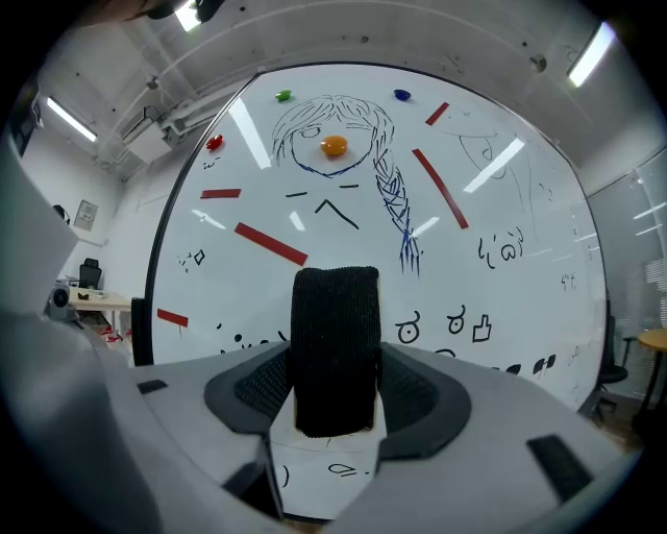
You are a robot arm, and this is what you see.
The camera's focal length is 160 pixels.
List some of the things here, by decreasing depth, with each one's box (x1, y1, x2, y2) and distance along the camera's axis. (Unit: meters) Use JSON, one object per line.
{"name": "red magnet", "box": [206, 135, 223, 151], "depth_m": 0.162}
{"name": "red magnetic strip", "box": [200, 189, 241, 199], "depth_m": 0.148}
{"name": "orange magnet", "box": [320, 136, 348, 156], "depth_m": 0.142}
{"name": "red magnetic strip", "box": [234, 223, 307, 266], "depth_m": 0.137}
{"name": "red magnetic strip", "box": [413, 149, 469, 229], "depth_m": 0.132}

